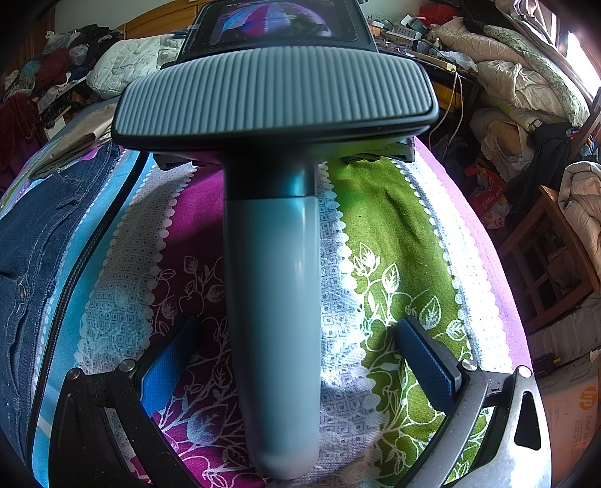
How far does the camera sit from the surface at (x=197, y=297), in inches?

4.4 inches.

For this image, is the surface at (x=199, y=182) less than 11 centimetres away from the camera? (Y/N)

N.

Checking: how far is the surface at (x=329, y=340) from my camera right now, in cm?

9.6 centimetres.

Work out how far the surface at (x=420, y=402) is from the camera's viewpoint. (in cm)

7.9 centimetres.

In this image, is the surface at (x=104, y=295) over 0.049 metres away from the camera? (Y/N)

Y.

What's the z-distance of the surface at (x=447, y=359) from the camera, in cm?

6.5 centimetres.

